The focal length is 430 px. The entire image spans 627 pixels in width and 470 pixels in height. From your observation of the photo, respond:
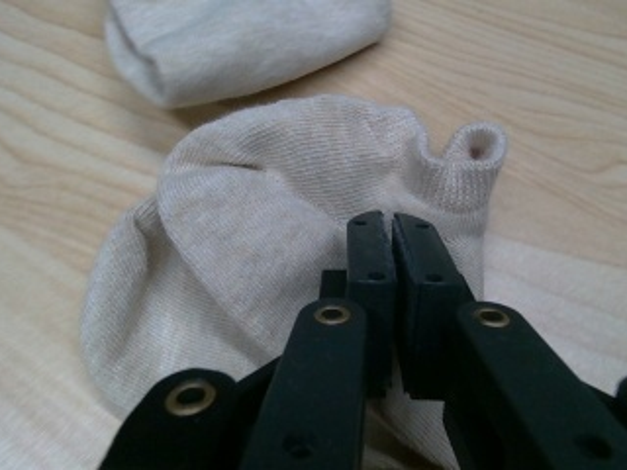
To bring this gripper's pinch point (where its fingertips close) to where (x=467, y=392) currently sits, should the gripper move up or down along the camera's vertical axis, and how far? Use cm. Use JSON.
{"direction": "down", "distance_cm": 1.8}

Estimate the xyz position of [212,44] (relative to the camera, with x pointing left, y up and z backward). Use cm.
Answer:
(2.6, 5.0, -11.4)

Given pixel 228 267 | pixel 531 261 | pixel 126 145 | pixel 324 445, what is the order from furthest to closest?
pixel 126 145 > pixel 531 261 > pixel 228 267 > pixel 324 445

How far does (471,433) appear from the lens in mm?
64

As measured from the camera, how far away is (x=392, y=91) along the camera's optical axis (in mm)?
144

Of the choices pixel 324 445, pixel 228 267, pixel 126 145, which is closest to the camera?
pixel 324 445

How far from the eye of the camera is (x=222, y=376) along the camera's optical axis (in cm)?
6.2

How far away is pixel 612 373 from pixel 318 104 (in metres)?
0.100

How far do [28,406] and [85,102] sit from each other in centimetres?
9.2

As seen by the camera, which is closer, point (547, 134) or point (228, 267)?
point (228, 267)

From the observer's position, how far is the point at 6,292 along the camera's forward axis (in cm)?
11.6

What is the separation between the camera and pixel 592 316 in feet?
0.355

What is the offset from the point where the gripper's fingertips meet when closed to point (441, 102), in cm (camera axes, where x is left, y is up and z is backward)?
(-2.5, 5.1, -3.0)

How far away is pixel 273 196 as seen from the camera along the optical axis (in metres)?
0.098

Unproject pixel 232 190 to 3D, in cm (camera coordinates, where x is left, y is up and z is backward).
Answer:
(1.8, 1.0, -9.7)

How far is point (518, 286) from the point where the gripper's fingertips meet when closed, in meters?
0.038

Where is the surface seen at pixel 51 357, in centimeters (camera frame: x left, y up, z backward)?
(6.3, -3.0, -10.8)

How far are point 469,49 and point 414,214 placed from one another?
89mm

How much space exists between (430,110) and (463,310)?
9.1cm

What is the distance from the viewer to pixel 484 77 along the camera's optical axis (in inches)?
5.75

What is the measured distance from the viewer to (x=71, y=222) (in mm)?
124

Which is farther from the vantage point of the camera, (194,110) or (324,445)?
(194,110)

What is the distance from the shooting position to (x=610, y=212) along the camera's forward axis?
12.2cm

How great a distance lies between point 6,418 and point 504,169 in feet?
0.478

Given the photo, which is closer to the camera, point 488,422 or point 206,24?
point 488,422

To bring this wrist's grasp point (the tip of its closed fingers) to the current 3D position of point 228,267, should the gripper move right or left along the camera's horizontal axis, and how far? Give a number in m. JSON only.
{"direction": "left", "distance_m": 0.037}

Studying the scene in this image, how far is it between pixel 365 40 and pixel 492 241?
0.079m
